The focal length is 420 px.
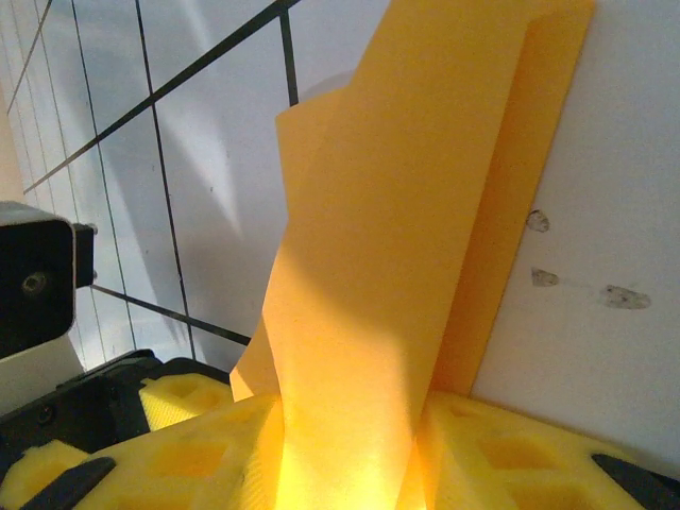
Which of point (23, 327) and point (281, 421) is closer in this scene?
point (281, 421)

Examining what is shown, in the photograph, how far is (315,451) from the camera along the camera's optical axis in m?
0.092

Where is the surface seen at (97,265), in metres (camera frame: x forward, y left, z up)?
(0.315, 0.183, -0.004)

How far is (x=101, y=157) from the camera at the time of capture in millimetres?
255

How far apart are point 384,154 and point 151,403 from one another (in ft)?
0.371

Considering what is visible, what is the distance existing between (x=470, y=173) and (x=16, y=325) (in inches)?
5.47

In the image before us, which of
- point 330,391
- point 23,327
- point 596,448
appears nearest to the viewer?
point 596,448

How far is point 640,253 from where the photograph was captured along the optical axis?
6.0 centimetres

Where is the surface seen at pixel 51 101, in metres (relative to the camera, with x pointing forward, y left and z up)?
(0.333, 0.231, 0.127)

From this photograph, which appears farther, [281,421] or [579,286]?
[281,421]

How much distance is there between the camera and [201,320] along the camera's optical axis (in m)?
0.184

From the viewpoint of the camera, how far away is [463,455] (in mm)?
64

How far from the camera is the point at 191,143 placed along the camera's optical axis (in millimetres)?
161

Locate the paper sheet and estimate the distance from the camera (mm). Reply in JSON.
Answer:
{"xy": [405, 213], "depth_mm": 75}

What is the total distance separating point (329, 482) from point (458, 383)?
0.036 metres

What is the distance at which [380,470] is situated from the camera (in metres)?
0.086

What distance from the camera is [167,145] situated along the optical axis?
179mm

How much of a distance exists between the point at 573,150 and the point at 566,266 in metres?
0.018
